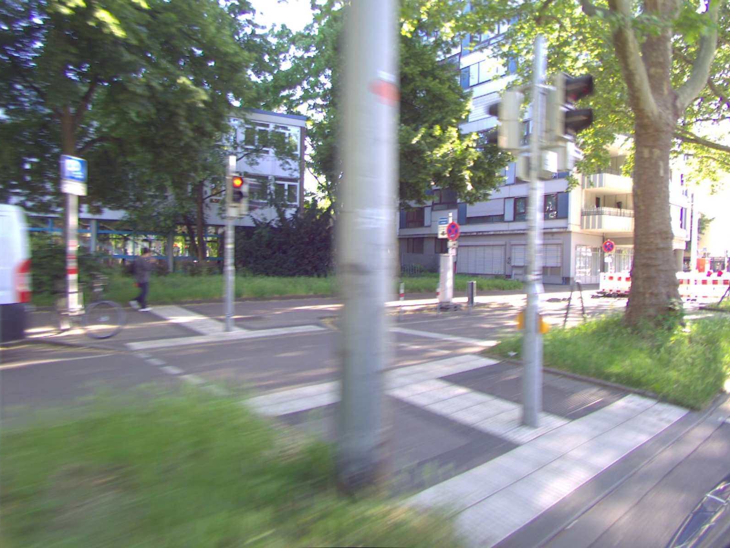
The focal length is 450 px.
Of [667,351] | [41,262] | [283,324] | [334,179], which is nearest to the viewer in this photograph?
[667,351]

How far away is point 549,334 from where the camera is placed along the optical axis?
7.42 m

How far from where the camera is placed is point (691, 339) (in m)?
7.23

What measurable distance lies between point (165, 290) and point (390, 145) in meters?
12.2

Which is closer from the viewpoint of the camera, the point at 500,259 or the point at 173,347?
the point at 173,347

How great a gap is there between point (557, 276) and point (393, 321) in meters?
24.6

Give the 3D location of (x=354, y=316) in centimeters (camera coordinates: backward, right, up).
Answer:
(-1270, -29, -113)

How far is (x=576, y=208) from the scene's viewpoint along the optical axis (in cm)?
3120

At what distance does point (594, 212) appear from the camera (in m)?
31.6

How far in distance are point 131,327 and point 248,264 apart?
16.7m

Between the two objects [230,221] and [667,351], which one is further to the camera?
[230,221]

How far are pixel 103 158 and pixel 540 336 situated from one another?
1544 centimetres

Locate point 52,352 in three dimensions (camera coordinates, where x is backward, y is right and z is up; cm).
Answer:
(-703, -490, -119)

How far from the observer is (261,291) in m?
15.1

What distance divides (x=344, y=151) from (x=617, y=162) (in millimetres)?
37587

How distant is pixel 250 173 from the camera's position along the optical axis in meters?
33.9

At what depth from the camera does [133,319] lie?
1024 centimetres

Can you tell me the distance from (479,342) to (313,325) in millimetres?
3803

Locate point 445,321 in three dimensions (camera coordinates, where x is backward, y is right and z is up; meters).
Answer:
(-11.35, 2.00, -1.14)

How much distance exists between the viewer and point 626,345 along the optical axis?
22.8ft

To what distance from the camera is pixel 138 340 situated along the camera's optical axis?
7860 mm

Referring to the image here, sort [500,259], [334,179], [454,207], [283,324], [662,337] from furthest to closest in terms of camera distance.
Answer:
[454,207]
[500,259]
[334,179]
[283,324]
[662,337]

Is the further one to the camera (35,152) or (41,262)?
(35,152)
